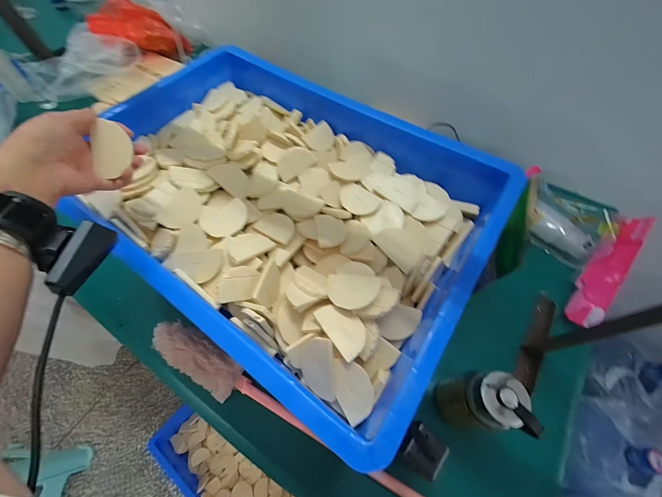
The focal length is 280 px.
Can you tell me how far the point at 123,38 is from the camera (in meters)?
0.891

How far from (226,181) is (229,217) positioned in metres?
0.072

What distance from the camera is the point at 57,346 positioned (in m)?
0.922

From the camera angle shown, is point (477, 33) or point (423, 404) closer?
point (423, 404)

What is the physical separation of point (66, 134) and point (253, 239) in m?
0.218

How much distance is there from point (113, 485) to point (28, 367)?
25.30 inches

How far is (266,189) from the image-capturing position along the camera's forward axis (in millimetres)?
452

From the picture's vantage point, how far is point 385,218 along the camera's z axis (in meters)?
0.413

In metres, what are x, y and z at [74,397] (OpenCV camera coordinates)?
(-1.026, 0.595, 1.110)

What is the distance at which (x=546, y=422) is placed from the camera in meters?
0.492

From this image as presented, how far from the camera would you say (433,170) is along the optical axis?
480 millimetres

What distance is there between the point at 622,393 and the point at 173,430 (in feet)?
4.722

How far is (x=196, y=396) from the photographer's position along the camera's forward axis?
1.689 feet

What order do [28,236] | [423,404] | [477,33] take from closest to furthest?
[28,236] → [423,404] → [477,33]

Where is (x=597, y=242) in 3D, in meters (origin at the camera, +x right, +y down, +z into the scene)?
(0.549, -0.011, 0.572)

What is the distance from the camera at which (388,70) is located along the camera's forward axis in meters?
0.932

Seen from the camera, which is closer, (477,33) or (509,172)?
(509,172)

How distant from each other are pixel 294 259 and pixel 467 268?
233 millimetres

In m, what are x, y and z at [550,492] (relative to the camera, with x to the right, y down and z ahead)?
(0.352, 0.391, 0.444)

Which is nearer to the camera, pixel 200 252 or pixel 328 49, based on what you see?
pixel 200 252

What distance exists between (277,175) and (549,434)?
64.5cm

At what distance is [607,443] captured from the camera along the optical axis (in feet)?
2.372

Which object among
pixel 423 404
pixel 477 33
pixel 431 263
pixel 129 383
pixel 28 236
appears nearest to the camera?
pixel 28 236
